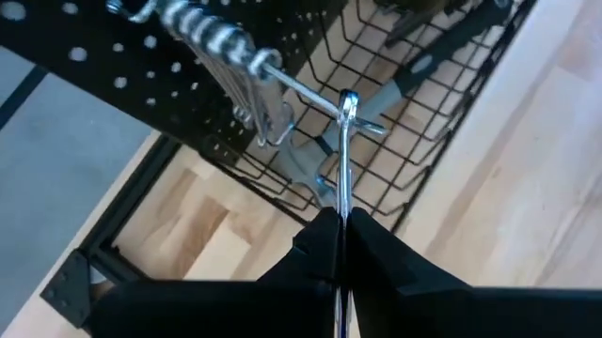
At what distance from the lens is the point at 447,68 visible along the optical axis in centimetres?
35.8

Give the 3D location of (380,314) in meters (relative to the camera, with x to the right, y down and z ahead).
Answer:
(0.016, 0.029, 0.062)

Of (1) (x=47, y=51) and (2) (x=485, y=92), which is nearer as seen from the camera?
(1) (x=47, y=51)

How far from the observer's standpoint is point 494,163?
13.14 inches

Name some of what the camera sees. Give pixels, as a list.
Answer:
- silver hook [301, 86]

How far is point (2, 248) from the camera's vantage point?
119.1cm

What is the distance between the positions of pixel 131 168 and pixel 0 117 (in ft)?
4.737

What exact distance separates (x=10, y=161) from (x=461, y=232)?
1.664 metres

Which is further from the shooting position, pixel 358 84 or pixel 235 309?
pixel 358 84

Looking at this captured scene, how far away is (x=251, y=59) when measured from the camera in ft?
0.446

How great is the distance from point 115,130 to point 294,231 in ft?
3.922

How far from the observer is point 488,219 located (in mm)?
325

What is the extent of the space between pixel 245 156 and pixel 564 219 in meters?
0.349

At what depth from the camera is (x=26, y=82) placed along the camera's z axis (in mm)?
1300

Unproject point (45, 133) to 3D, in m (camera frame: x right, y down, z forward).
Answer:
(-1.075, -0.160, 1.255)

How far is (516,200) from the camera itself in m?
0.325

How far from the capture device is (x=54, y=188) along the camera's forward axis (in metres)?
1.216
